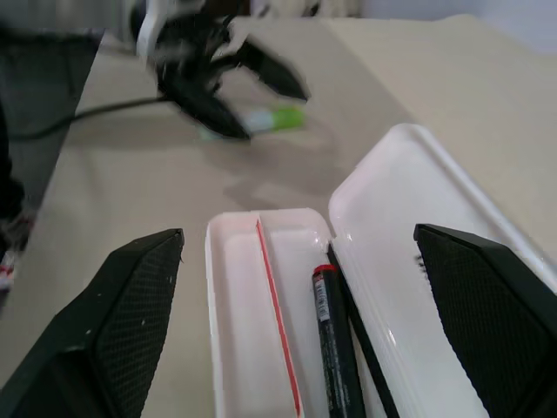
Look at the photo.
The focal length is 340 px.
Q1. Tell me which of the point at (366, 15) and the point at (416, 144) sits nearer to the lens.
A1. point at (416, 144)

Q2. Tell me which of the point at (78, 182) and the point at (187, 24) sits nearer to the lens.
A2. point at (187, 24)

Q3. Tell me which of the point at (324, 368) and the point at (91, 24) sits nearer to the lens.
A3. point at (324, 368)

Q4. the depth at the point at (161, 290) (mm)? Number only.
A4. 84

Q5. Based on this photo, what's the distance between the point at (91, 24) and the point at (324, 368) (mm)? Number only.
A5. 290

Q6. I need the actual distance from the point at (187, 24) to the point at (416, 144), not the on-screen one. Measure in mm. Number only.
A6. 178

